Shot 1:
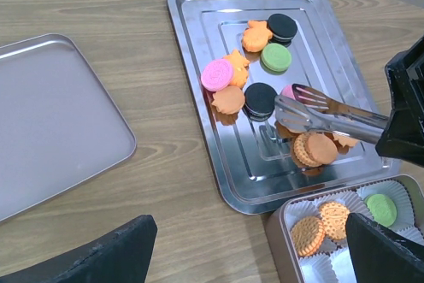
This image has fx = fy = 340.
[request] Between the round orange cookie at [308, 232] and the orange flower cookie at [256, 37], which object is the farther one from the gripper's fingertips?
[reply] the orange flower cookie
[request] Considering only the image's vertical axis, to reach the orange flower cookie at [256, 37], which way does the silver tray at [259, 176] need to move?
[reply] up
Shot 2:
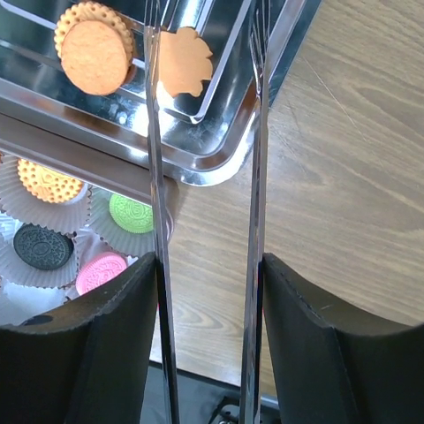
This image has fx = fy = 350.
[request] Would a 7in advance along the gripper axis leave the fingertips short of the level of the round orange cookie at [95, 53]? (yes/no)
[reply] no
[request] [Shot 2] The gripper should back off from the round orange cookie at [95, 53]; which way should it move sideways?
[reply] right
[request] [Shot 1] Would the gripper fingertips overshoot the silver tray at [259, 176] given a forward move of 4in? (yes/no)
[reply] no
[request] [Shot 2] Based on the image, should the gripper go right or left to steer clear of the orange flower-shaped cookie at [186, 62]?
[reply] right
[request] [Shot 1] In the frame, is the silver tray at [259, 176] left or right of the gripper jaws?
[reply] right
